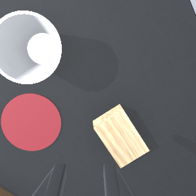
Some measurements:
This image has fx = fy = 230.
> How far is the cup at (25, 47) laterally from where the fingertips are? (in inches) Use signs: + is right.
-3.4
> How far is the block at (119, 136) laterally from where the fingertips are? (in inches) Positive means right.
+1.6
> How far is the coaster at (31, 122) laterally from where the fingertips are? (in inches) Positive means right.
-3.3
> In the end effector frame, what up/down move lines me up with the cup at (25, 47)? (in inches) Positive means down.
-2.7
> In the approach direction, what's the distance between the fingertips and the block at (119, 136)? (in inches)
6.6
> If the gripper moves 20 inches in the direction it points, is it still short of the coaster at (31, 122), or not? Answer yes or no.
No
